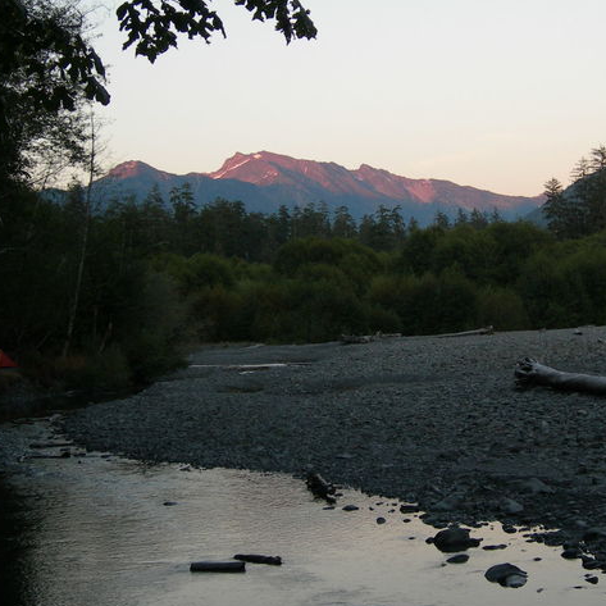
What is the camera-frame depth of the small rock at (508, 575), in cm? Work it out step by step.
Edge pixels: (487, 569), (526, 583)
True size parallel to the image plane ≈ 35.0 cm
Size in pixels = √((526 - 487)² + (583 - 569)²) = 41 px
Focal length ≈ 840 px
Depth = focal length · true size / size in pixels = 840 · 35.0 / 41 = 717.1 cm
